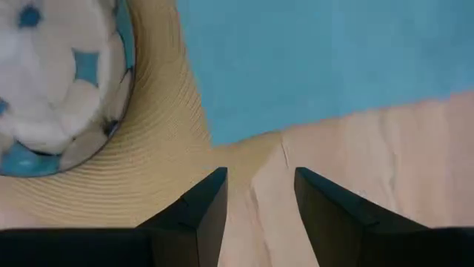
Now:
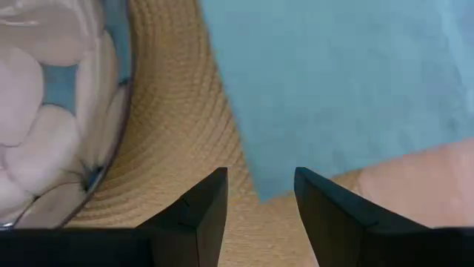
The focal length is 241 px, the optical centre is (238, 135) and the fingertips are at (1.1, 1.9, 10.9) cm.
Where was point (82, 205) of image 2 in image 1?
[104, 146]
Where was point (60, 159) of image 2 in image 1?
[89, 117]
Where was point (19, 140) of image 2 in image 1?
[60, 101]
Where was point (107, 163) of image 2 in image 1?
[120, 119]
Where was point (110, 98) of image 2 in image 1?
[121, 77]
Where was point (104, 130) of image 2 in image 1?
[117, 98]
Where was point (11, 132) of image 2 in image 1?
[53, 93]
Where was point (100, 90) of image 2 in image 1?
[114, 72]
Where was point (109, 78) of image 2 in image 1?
[121, 64]
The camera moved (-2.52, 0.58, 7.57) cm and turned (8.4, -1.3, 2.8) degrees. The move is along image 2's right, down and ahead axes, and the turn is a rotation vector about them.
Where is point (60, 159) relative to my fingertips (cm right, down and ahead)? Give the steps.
Match in image 1: (89, 117)
Lens distortion: small
With the camera's turn undone = (89, 117) rotated by (-8.4, 1.3, -2.8) degrees = (96, 159)
Parallax in x = 96 − 60 = 36 px
Pixels from centre = 96 − 238 = -142 px
Depth = (focal length × move right − pixels from centre × move ahead) / parallax = (241 × (-2.52) − (-142) × 7.57) / 36 = (-607.32 − (-1074.94)) / 36 = 467.62 / 36 = 13.0 cm
Right of the camera ≈ -9.8 cm
Down from the camera ≈ 1.3 cm
Offset = (right, down, depth) − fingertips = (-9.8, 1.3, 13.0) − (1.1, 1.9, 10.9) = (-10.9, -0.6, 2.1) cm
Would closing now pinch that exact spot? no
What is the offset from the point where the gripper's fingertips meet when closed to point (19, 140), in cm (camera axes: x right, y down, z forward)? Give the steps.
Match in image 1: (60, 101)
Lens distortion: small
With the camera's turn undone = (60, 101) rotated by (-8.4, 1.3, -2.8) degrees = (69, 145)
Parallax in x = 69 − 19 = 50 px
Pixels from centre = 69 − 238 = -169 px
Depth = (focal length × move right − pixels from centre × move ahead) / parallax = (241 × (-2.52) − (-169) × 7.57) / 50 = (-607.32 − (-1279.33)) / 50 = 672.01 / 50 = 13.4 cm
Right of the camera = (x − centre x) × depth / focal length = (19 − 238) × 13.4 / 241 = -12.2 cm
Down from the camera = (y − centre y) × depth / focal length = (140 − 135) × 13.4 / 241 = 0.3 cm
Offset = (right, down, depth) − fingertips = (-12.2, 0.3, 13.4) − (1.1, 1.9, 10.9) = (-13.3, -1.6, 2.5) cm
Would closing now pinch that exact spot? no
